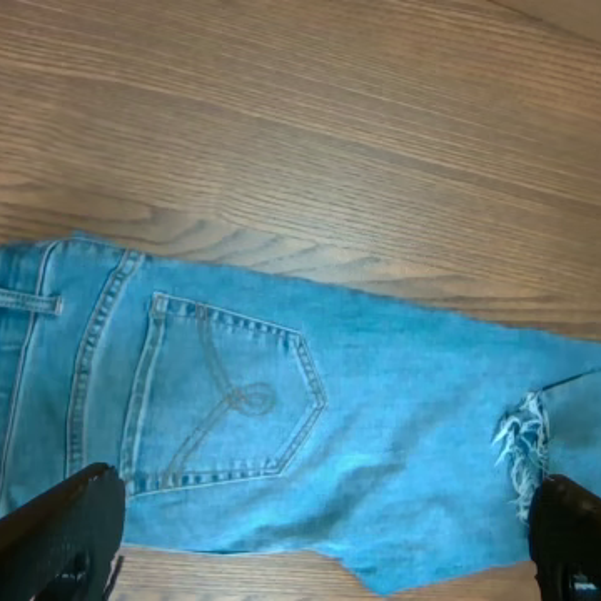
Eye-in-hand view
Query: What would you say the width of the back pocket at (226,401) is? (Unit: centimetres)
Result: 14.0 cm
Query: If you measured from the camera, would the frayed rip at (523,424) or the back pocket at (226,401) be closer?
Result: The back pocket
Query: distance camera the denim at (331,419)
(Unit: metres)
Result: 0.445 m
